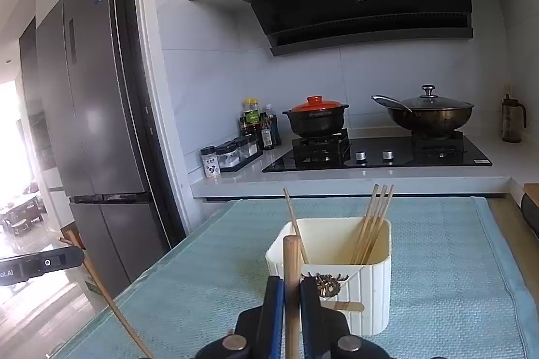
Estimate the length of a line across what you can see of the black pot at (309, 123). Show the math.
Actual size: about 19.9 cm
Opposite edges: (290, 125), (343, 116)
Size in the image = sqrt((343 - 290)^2 + (125 - 116)^2) = 54 px
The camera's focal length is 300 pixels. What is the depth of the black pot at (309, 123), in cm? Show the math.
Depth = focal length * actual size / size in the image = 300 * 19.9 / 54 = 110.6 cm
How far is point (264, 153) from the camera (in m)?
1.274
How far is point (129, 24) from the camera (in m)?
0.752
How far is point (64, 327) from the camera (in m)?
1.686
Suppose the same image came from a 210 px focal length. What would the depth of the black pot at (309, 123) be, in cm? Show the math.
Depth = focal length * actual size / size in the image = 210 * 19.9 / 54 = 77.4 cm
